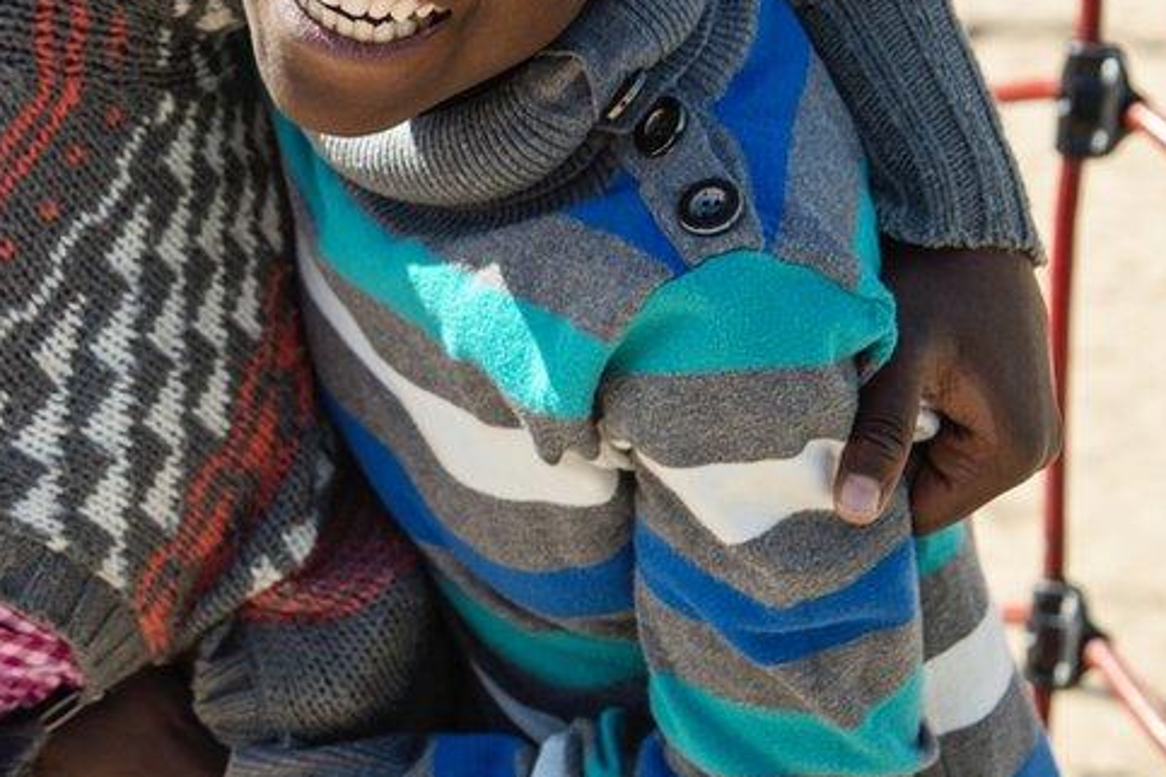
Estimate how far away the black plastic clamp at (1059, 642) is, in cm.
222.3
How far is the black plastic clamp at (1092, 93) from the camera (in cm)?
213.1
